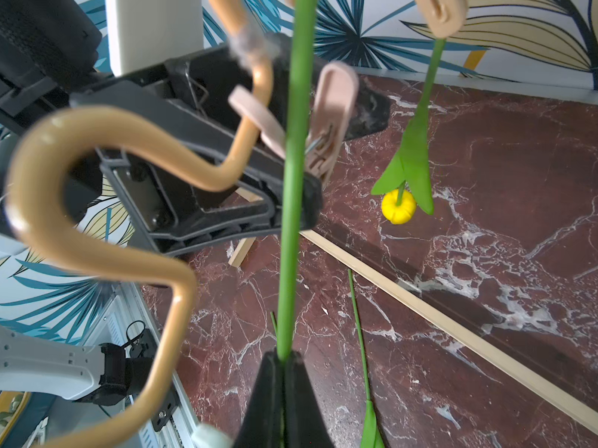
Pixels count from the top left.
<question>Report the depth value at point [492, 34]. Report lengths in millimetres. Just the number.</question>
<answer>379</answer>
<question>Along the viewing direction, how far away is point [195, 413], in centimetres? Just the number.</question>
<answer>46.1</answer>
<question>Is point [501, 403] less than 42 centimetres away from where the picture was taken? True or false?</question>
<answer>True.</answer>
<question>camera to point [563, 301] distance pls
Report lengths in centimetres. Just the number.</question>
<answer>30.0</answer>
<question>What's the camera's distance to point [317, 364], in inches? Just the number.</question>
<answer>15.5</answer>
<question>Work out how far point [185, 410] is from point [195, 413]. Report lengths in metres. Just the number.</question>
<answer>0.026</answer>
